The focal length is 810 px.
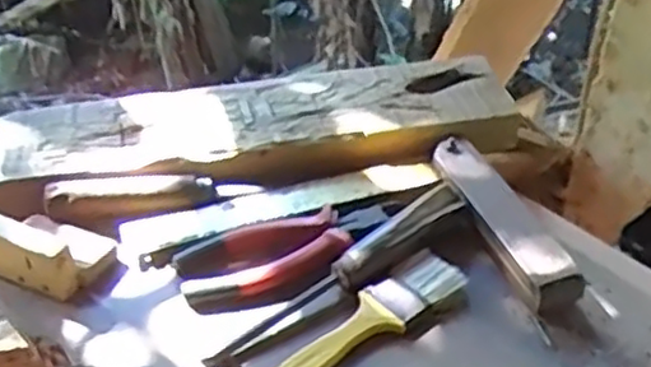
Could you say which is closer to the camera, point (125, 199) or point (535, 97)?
point (125, 199)

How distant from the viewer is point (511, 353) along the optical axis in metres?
0.556

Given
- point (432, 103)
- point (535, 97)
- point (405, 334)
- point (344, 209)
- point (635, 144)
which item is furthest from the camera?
point (535, 97)

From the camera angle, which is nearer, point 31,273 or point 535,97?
point 31,273

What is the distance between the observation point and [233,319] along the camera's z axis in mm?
590

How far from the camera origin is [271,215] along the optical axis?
67.1 cm

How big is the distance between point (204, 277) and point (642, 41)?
48.8 centimetres

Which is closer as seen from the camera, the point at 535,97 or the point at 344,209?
the point at 344,209

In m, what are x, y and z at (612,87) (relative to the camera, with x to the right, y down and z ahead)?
(0.301, -0.101, 0.843)

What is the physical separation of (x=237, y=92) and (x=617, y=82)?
391 millimetres

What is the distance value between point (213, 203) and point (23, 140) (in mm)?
187

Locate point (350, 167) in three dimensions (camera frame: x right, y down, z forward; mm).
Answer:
(22, -14, 713)

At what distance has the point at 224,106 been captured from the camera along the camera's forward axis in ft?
2.486

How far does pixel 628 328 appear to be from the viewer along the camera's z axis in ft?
1.878

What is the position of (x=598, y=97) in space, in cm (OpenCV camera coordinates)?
(29.2, -9.2, 86.3)

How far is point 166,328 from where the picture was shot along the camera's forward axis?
587 millimetres

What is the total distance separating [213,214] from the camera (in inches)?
26.40

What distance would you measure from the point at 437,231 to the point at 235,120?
0.734ft

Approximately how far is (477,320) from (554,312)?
55 millimetres

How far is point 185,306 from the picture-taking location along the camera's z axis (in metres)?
0.600

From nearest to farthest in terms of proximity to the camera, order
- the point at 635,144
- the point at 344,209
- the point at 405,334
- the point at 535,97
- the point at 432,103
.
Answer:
the point at 405,334, the point at 344,209, the point at 432,103, the point at 635,144, the point at 535,97

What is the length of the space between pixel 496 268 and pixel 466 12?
458mm

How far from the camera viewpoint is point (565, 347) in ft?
1.842
